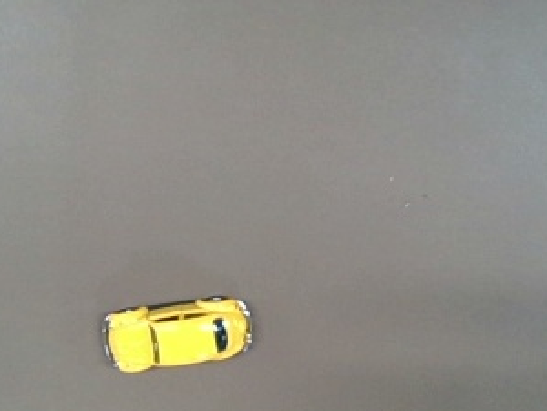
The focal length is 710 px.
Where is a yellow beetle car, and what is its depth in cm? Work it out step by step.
Location: (210, 329)
Edges: (104, 344), (250, 324)
Size in pixels = √((250 - 104)² + (344 - 324)²) = 147 px
Real size ≈ 11.2 cm
Depth = focal length × real size / size in pixels = 710 × 11.2 / 147 = 54.1 cm
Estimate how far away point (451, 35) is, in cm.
52.1
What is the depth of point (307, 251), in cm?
54.4
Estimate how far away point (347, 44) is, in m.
0.522
